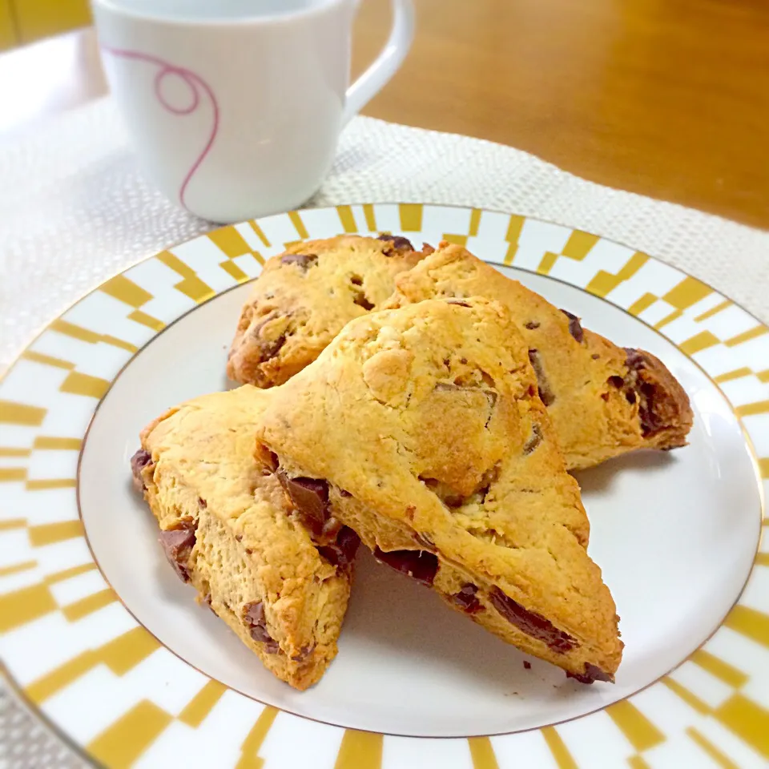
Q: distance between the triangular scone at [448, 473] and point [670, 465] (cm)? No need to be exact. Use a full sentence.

In the real scene, the triangular scone at [448, 473] and point [670, 465] are separated by 7 centimeters, point to point.

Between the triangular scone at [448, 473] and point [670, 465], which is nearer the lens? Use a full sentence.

Between the triangular scone at [448, 473] and point [670, 465], the nearer to the camera turns out to be the triangular scone at [448, 473].

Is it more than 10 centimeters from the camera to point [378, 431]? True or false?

True

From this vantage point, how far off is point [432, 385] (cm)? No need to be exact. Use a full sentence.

The camera is separated from point [432, 385] by 25 centimeters.

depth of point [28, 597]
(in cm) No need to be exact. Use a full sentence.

The depth of point [28, 597] is 24 centimeters.

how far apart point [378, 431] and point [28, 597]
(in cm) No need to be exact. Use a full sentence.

The estimated distance from point [28, 597] to point [378, 431] is 8 centimeters.

